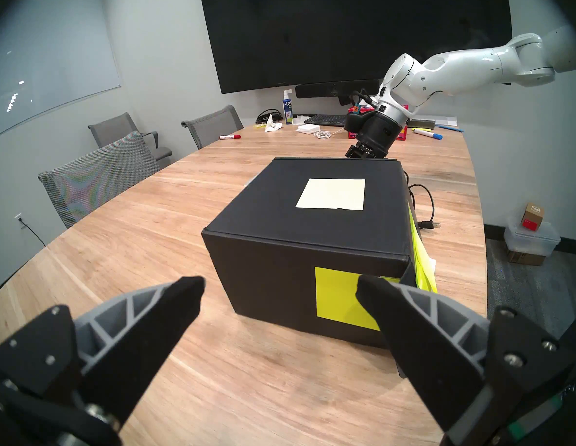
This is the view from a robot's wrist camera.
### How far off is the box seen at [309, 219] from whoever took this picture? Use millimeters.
251 mm

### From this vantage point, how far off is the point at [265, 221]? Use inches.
10.2 in

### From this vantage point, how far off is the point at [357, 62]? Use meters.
1.114 m

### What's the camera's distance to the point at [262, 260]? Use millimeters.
247 mm

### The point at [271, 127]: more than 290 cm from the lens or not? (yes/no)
No

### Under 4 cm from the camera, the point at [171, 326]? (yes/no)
No

